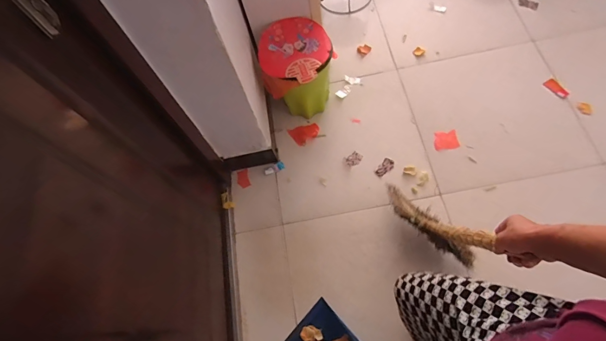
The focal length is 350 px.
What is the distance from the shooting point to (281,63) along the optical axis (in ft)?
4.291

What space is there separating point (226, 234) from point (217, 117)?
0.447 meters

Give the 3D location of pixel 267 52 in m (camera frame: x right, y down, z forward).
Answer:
(-0.133, -0.448, 1.327)

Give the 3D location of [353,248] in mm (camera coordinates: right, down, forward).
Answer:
(185, 286, 1283)

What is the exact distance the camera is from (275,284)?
1247mm

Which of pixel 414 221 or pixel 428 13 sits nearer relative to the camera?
pixel 414 221

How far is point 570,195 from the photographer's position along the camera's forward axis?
1328 mm

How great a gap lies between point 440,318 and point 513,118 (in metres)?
1.206

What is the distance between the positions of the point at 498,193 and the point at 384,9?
1125 mm

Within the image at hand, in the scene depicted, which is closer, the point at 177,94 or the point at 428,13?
the point at 177,94

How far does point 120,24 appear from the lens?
2.454 ft

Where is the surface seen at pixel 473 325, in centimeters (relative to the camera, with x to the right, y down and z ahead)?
(26.0, 23.5, 52.9)

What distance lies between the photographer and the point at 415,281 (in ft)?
2.359

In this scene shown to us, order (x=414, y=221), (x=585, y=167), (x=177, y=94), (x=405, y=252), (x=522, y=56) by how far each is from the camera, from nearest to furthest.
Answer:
(x=177, y=94) < (x=414, y=221) < (x=405, y=252) < (x=585, y=167) < (x=522, y=56)

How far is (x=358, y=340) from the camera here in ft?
3.622

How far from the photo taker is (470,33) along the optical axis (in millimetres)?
1704

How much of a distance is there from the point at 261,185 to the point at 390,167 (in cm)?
53.6

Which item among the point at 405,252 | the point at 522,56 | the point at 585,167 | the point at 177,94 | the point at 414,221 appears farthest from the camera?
the point at 522,56

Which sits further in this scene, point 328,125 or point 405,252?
point 328,125

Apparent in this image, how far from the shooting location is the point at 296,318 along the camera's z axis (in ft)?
3.944

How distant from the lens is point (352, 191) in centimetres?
140.4

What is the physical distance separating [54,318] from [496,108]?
165.7cm

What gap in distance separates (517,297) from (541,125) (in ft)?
4.034
